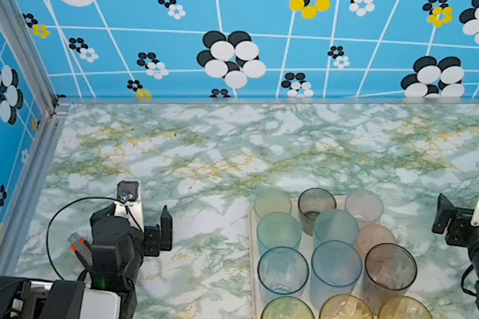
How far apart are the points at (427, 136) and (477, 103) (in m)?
0.191
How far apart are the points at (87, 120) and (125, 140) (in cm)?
11.9
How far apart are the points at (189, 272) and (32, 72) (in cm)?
63.0
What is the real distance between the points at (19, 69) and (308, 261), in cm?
79.8
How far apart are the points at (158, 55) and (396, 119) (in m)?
0.587
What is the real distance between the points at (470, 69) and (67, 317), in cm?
107.4
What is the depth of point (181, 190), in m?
1.070
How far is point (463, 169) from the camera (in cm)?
110.2
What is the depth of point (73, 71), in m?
1.209
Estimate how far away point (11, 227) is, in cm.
105.8
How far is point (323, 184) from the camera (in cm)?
107.5
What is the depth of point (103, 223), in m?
0.750
